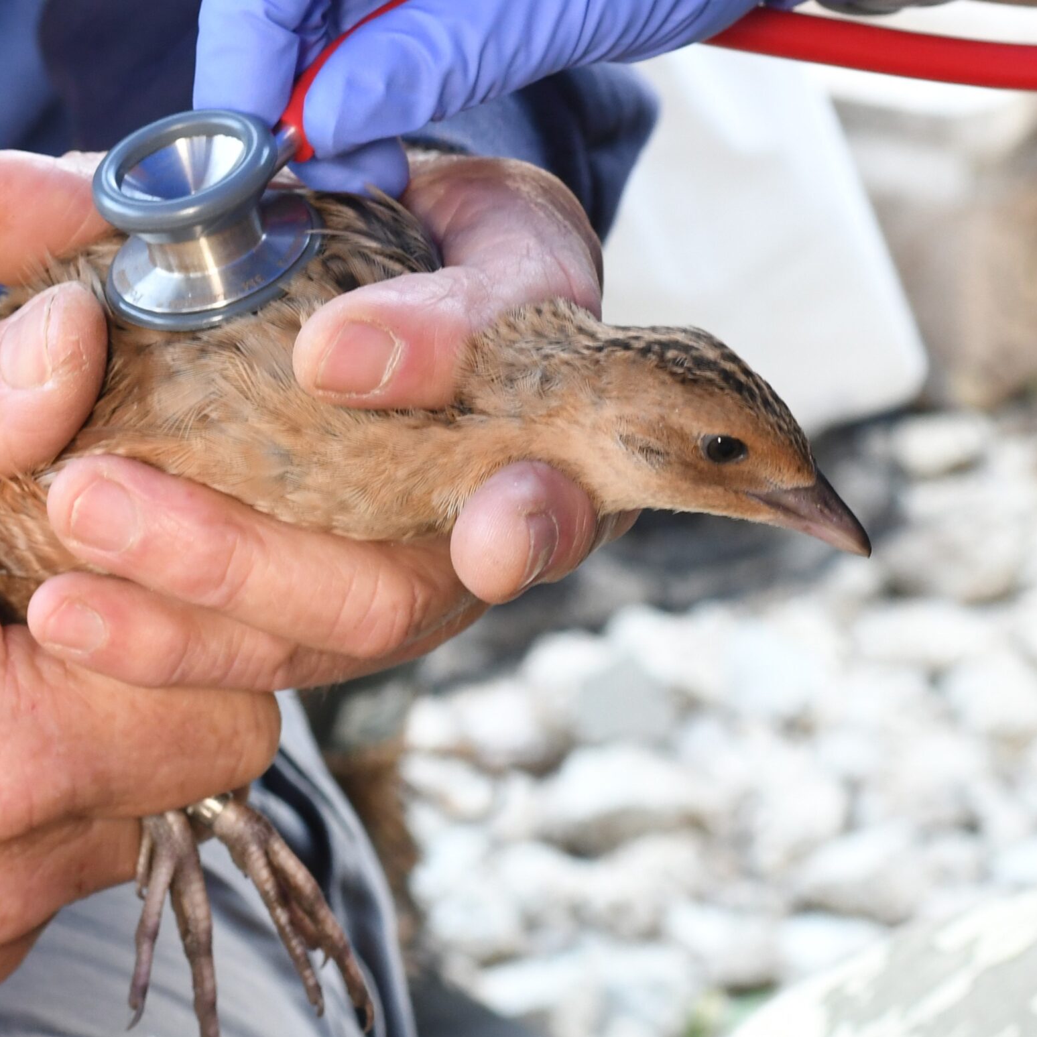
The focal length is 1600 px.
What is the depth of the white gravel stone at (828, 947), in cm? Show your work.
Endpoints: (779, 974), (885, 927)
Real size: about 25.8 cm
Size in the image = sqrt((885 - 779)^2 + (974 - 927)^2) = 116 px
Distance = focal length * real size / size in the image = 1600 * 25.8 / 116 = 355.9 cm
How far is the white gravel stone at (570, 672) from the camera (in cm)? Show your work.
Endpoints: (604, 638), (542, 713)
Real size: about 25.8 cm
Size in the image = sqrt((604 - 542)^2 + (713 - 638)^2) = 97 px
Distance = focal length * real size / size in the image = 1600 * 25.8 / 97 = 425.6 cm
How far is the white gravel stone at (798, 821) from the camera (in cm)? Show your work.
Endpoints: (778, 778), (778, 875)
Real size: about 23.2 cm
Size in the image = 875 - 778 = 97 px
Distance = focal length * real size / size in the image = 1600 * 23.2 / 97 = 382.7 cm
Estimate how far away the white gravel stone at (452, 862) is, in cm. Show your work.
Endpoints: (480, 827), (418, 896)
Real size: about 22.6 cm
Size in the image = sqrt((480 - 418)^2 + (896 - 827)^2) = 93 px
Distance = focal length * real size / size in the image = 1600 * 22.6 / 93 = 388.8 cm
